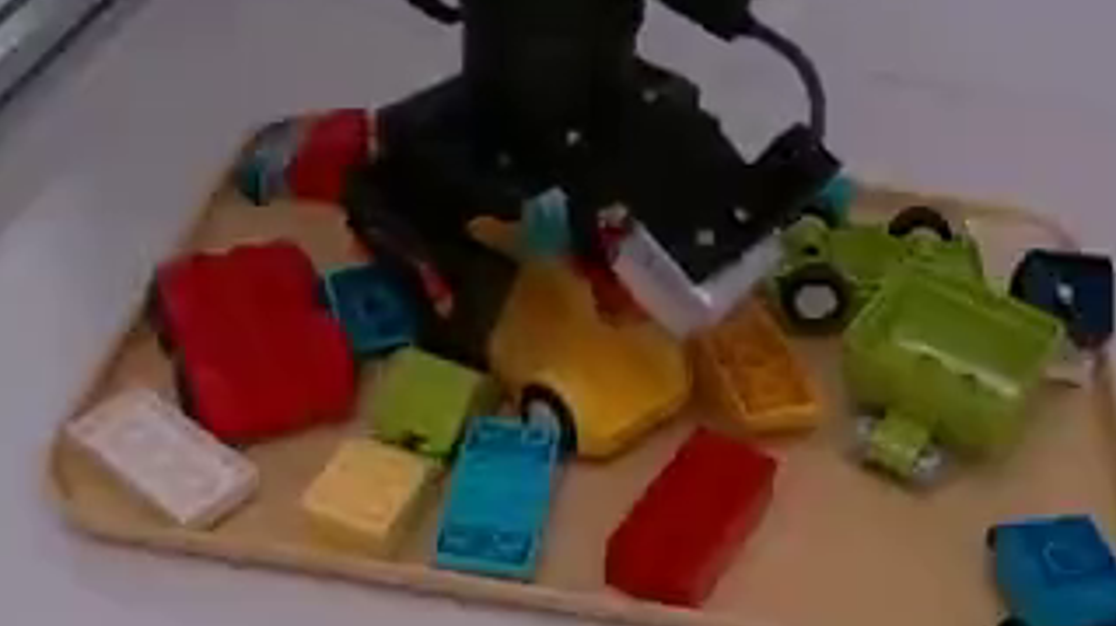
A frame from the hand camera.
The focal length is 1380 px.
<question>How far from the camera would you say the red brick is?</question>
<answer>Roughly 44.6 cm.</answer>
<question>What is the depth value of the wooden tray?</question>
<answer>Roughly 45.7 cm.</answer>
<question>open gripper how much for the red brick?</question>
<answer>Roughly 3.5 cm.</answer>
